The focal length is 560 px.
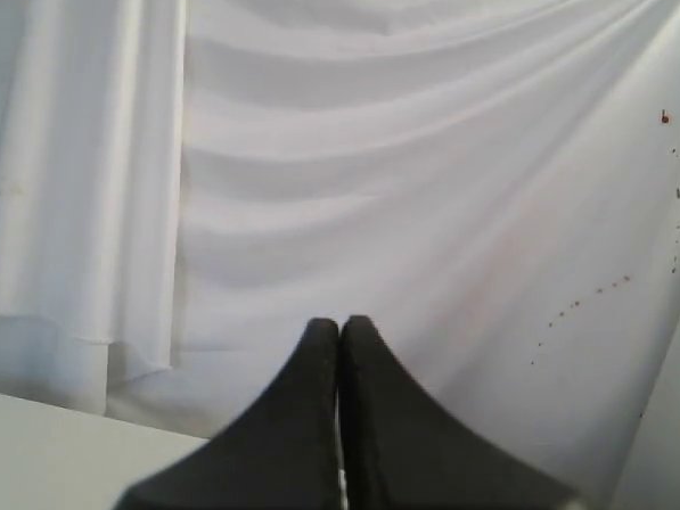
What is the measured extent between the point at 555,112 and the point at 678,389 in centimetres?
46.0

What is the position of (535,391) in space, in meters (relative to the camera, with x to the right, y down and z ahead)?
(0.310, 0.214, 0.906)

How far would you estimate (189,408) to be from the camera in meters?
0.92

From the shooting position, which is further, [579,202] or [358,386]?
[579,202]

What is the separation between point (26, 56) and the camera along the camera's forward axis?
773 millimetres

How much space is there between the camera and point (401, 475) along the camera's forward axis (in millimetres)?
61

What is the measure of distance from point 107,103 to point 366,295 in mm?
475

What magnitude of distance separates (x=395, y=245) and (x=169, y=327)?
14.87 inches

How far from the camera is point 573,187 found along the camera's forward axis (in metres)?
0.86

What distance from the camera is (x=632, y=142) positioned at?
2.781 ft

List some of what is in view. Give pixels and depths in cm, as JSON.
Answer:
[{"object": "table", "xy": [41, 460], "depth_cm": 63.4}]

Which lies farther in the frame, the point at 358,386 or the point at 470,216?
the point at 470,216

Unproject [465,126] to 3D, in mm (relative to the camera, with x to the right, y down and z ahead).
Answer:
(190, -195, 847)

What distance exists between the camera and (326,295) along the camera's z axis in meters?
0.90

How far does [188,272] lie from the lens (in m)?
0.90

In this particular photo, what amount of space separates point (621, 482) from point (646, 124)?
56.1 centimetres

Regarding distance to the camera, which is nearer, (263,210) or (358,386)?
(358,386)

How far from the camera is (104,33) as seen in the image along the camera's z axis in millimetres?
780
